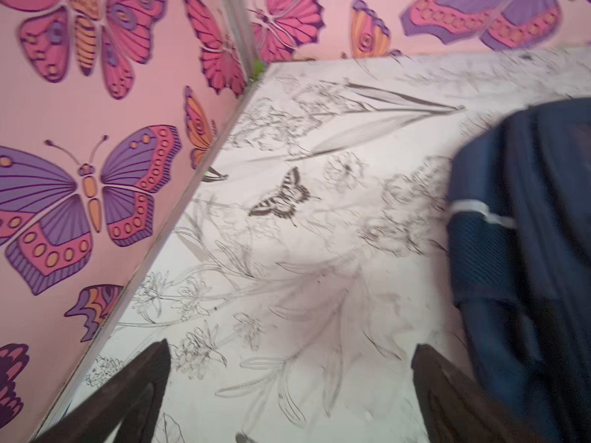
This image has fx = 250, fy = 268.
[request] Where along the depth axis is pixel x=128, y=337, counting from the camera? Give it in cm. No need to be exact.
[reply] Roughly 26 centimetres from the viewpoint.
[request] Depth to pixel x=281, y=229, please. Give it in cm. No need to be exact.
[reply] 29 centimetres.
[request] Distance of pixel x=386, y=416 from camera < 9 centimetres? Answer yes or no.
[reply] No.
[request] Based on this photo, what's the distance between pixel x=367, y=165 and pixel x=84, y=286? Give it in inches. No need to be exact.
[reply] About 15 inches.
